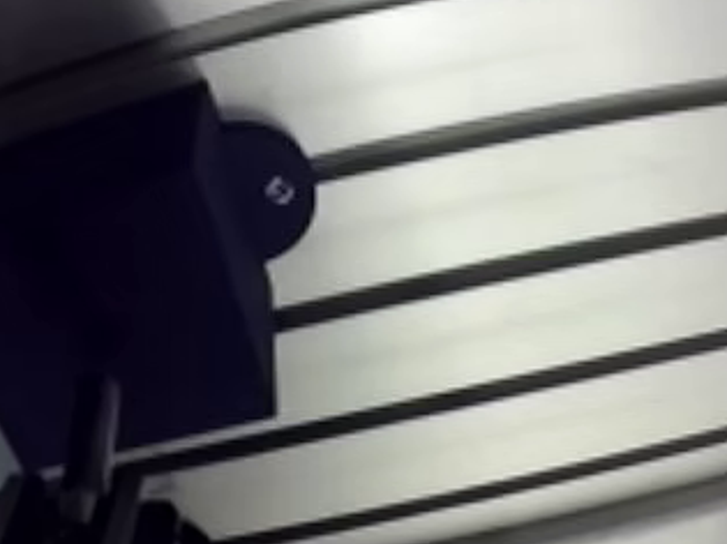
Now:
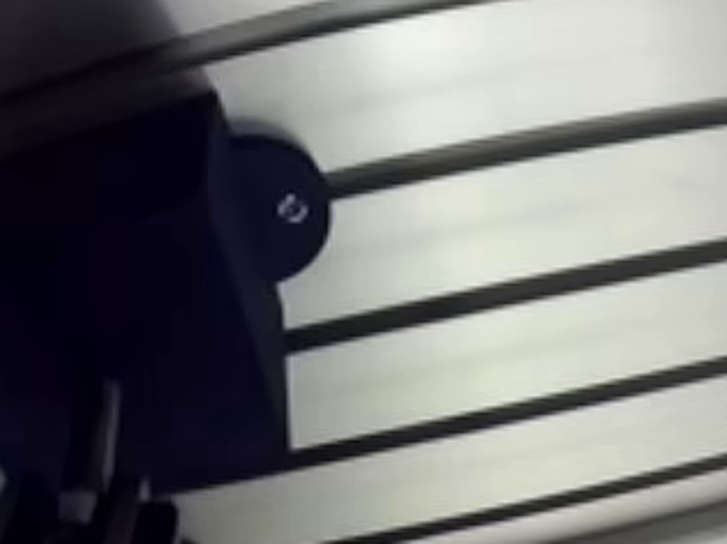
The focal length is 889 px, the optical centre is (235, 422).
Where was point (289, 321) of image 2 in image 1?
[278, 300]
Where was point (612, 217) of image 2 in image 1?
[588, 198]
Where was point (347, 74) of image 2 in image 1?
[331, 63]
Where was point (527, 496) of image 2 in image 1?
[513, 474]
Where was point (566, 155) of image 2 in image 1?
[541, 138]
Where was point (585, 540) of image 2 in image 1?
[571, 518]
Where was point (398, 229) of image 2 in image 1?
[380, 211]
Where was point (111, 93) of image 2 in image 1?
[108, 83]
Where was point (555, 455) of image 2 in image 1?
[539, 432]
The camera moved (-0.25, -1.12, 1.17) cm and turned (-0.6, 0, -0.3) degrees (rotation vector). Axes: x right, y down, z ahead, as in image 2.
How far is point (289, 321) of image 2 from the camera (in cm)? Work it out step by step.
In image 1: (278, 300)
Lens distortion: small
Corrected for the turn = (278, 300) rotated by (0.6, 0, 0.3) degrees = (279, 291)
Shift in y = 291 − 321 = -30 px
Pixels from centre = 291 − 422 = -131 px
Depth = (focal length × move down − pixels from centre × move ahead) / shift = (889 × (-1.12) − (-131) × 1.17) / (-30) = (-995.68 − (-153.27)) / (-30) = -842.41 / (-30) = 28.1 cm
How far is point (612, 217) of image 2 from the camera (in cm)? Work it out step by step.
In image 1: (588, 198)
Lens distortion: too large to triangulate
Depth by eye ≈ 25.1 cm
